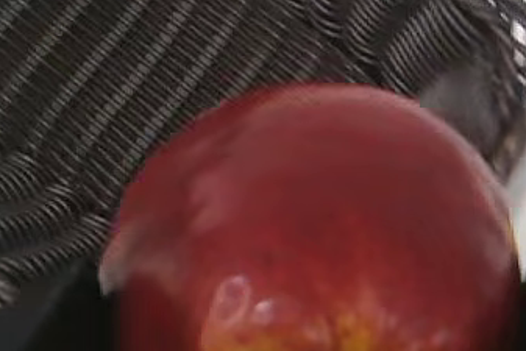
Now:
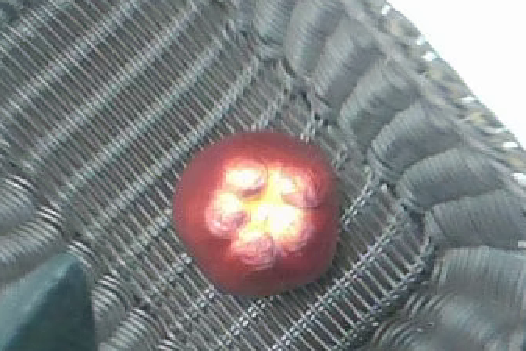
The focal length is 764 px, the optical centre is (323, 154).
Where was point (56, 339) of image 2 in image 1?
on the gripper
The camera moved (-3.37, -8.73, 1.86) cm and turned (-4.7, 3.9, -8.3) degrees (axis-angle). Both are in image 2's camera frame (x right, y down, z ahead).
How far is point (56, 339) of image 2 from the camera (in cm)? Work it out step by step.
Match in image 1: it moves with the camera, so can't triangulate
Estimated depth ≈ 10.3 cm
